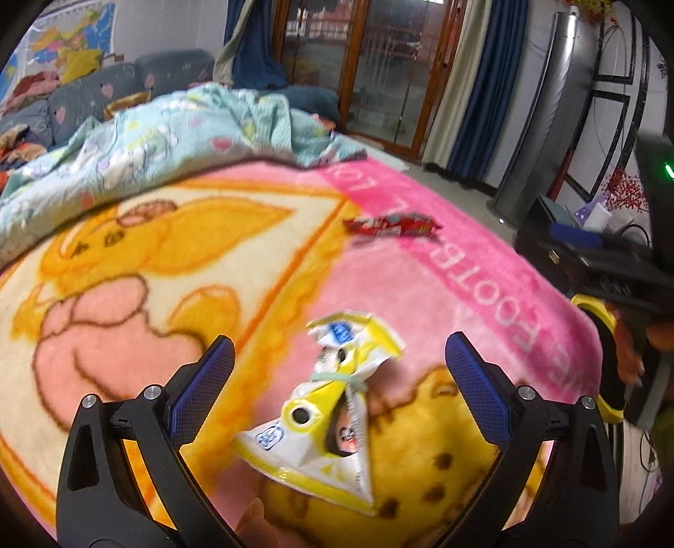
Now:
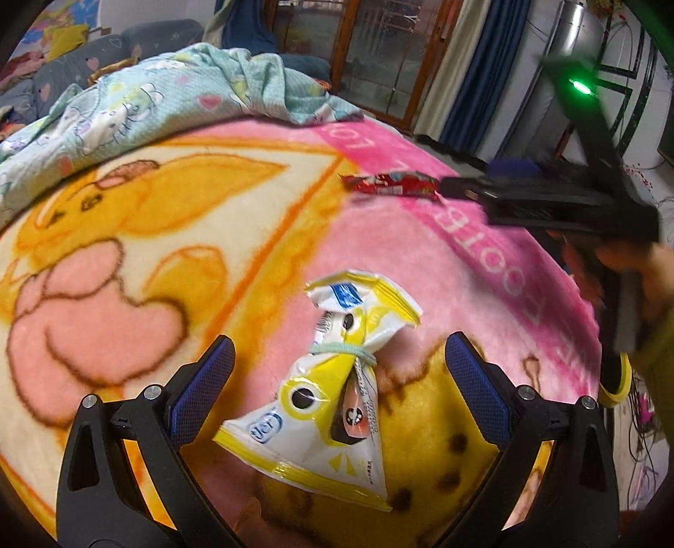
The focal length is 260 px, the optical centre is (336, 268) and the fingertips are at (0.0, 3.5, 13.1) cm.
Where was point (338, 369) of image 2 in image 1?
[331, 393]
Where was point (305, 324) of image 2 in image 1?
[308, 357]
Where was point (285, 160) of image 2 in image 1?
[292, 204]
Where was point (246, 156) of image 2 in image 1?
[256, 200]
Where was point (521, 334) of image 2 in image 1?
[511, 361]
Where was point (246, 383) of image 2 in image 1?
[256, 404]
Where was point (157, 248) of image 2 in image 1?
[178, 286]
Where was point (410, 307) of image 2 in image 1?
[394, 342]
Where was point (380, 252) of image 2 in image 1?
[377, 292]
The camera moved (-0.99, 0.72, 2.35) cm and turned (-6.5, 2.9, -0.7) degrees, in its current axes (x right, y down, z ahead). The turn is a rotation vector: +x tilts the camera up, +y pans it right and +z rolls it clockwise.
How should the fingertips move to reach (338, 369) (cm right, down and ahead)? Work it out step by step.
Same point in image 1: (331, 393)
Lens distortion: small
Corrected for the turn = (331, 393) rotated by (6.5, -2.9, 0.7) degrees = (317, 359)
Shift in x = 317 - 338 = -21 px
Pixels from centre = 317 - 336 = -19 px
Depth = (focal length × move right - pixels from centre × move ahead) / shift = (260 × (-0.99) - (-19) × 2.35) / (-21) = (-257.4 - (-44.65)) / (-21) = -212.75 / (-21) = 10.1 cm
Right of the camera ≈ 0.1 cm
Down from the camera ≈ 4.1 cm
From the fingertips = (right, down, depth) - fingertips = (0.1, 4.1, 10.1) - (0.0, 3.5, 13.1) = (0.1, 0.6, -3.0) cm
Is that point where the fingertips would close? maybe
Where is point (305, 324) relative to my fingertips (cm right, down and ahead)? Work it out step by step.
Same point in image 1: (308, 357)
Lens distortion: too large to triangulate
Estimated depth ≈ 14.0 cm
Right of the camera = (x - centre x) × depth / focal length = (305 - 336) × 14.0 / 260 = -1.7 cm
Down from the camera = (y - centre y) × depth / focal length = (324 - 268) × 14.0 / 260 = 3.0 cm
From the fingertips = (right, down, depth) - fingertips = (-1.7, 3.0, 14.0) - (0.0, 3.5, 13.1) = (-1.7, -0.5, 0.9) cm
Is that point where the fingertips would close? maybe
